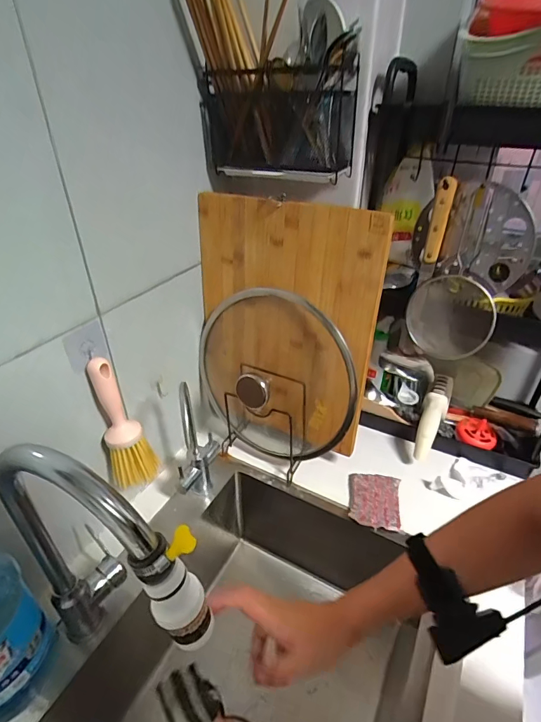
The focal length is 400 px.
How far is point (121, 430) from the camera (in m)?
0.539
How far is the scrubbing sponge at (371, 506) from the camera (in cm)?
68.3
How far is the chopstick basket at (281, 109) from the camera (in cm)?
58.1
